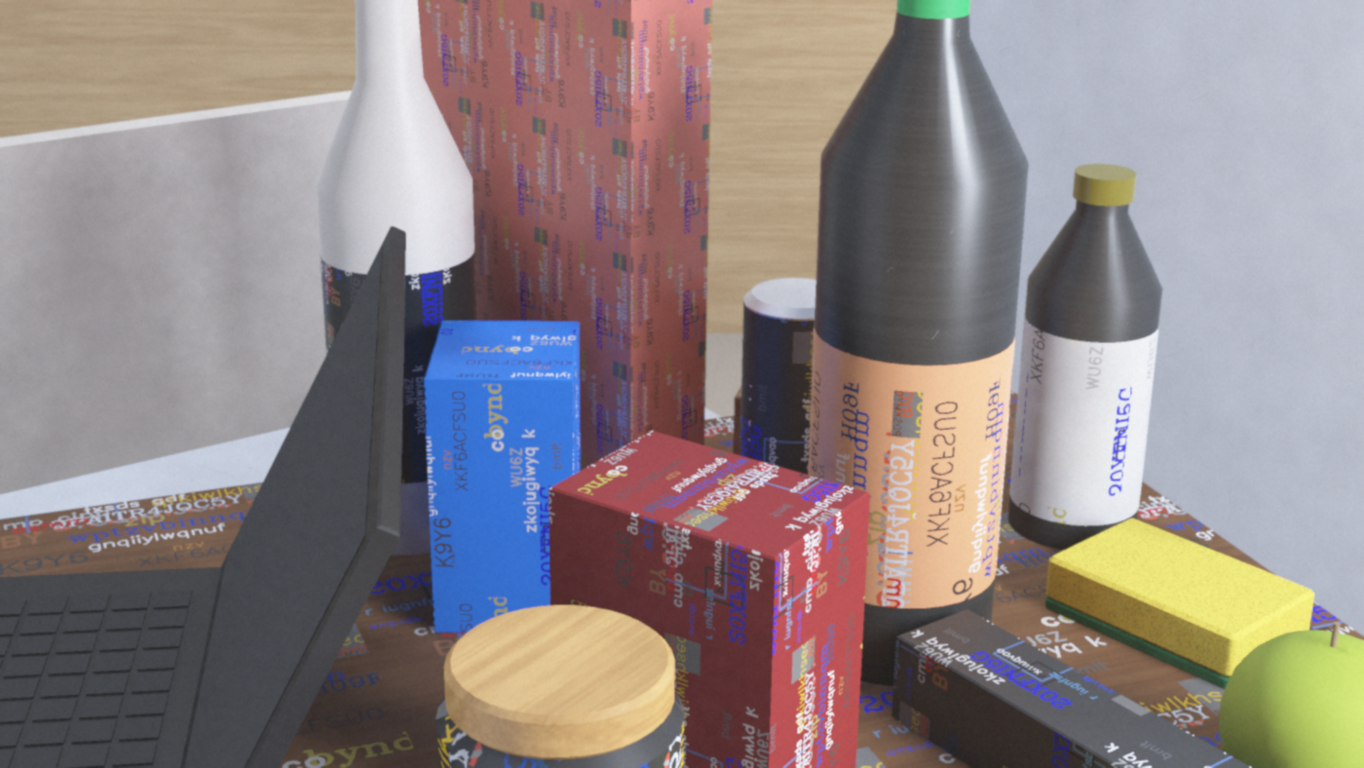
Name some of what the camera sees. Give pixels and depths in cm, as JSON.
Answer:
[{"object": "sponge", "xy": [1174, 598], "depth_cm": 89.2}, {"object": "bottle", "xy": [1085, 369], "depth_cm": 96.1}]

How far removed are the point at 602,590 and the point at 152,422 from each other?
2.063 feet

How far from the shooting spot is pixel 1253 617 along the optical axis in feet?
2.88

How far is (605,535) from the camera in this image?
2.238 feet

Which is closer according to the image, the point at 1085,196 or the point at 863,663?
the point at 863,663

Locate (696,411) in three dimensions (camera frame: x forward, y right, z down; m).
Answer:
(0.992, 0.007, 0.014)

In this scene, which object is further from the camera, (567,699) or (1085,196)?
(1085,196)

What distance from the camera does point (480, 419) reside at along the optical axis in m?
0.87

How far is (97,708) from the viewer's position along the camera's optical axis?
82.2cm

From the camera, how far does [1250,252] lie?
119.5cm

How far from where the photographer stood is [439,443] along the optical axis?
875 mm

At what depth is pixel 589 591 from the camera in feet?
2.28

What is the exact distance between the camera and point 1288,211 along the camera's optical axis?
116.5 cm

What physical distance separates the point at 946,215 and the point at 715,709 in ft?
0.77

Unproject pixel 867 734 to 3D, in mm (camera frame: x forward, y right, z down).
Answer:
(834, 80, 151)

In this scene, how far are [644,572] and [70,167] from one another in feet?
2.04

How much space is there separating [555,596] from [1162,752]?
244mm
